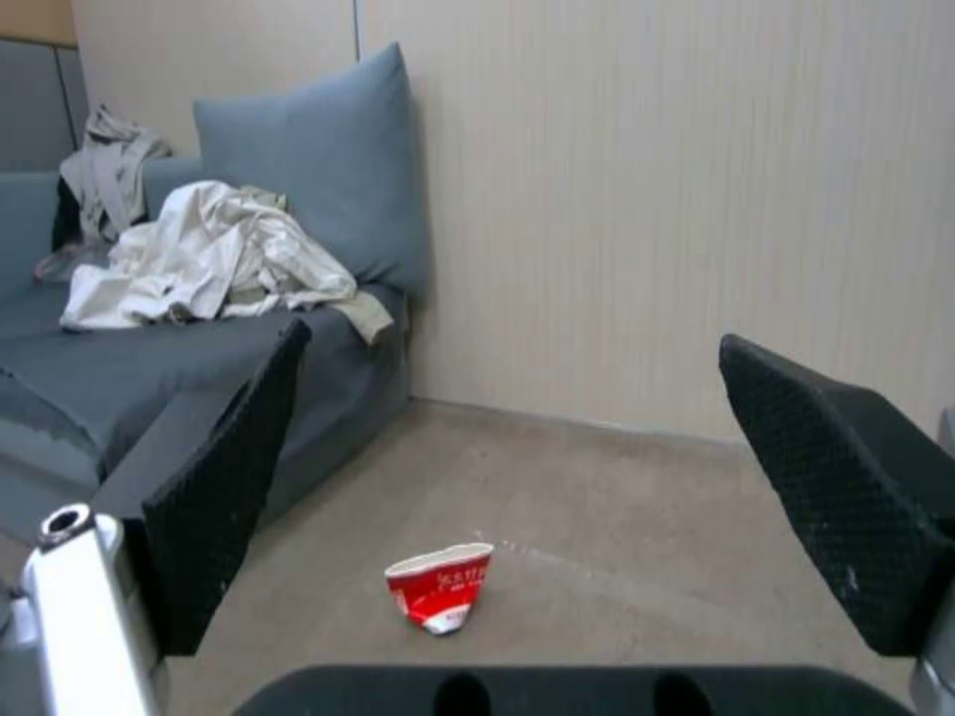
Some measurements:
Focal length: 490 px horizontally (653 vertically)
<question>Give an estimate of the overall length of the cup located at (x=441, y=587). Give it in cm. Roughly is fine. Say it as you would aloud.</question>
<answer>Thirteen centimetres.</answer>
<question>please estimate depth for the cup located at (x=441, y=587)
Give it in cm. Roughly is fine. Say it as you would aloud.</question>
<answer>Seventy centimetres.</answer>
